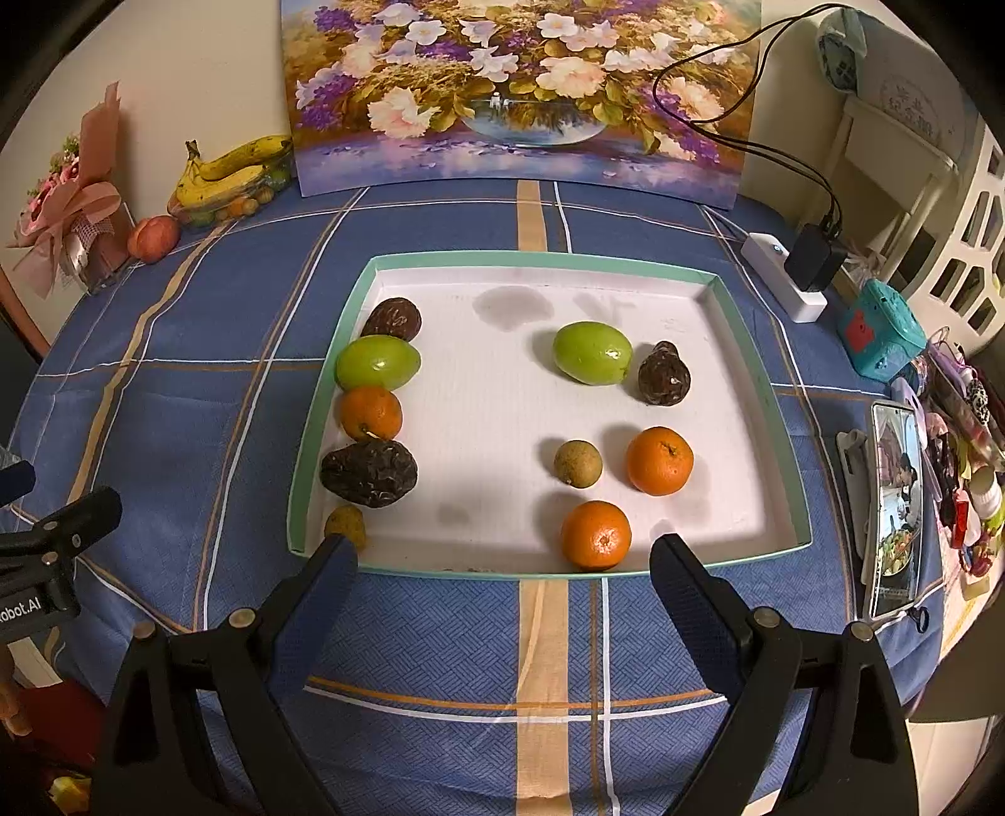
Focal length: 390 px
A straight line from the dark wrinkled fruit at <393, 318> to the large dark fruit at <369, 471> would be 10.9 cm long.
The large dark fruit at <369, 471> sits 18.4 cm from the camera.
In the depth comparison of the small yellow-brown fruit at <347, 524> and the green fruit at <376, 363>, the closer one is the small yellow-brown fruit.
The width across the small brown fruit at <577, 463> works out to 2.6 cm.
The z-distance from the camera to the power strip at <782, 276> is 29.5 cm.
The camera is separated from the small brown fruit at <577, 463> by 19.8 cm.
